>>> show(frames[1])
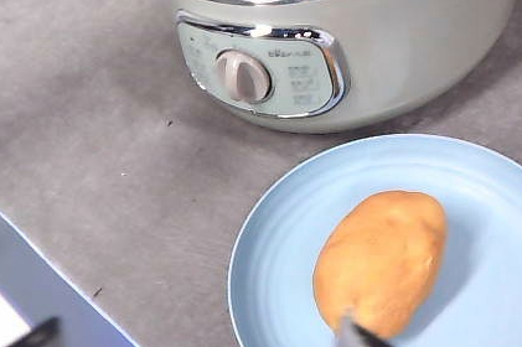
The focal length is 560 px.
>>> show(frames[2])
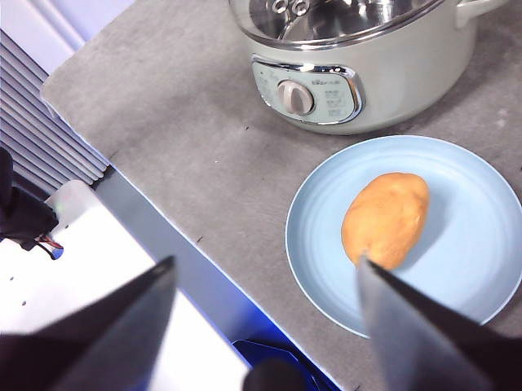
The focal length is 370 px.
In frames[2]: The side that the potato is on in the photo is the right.
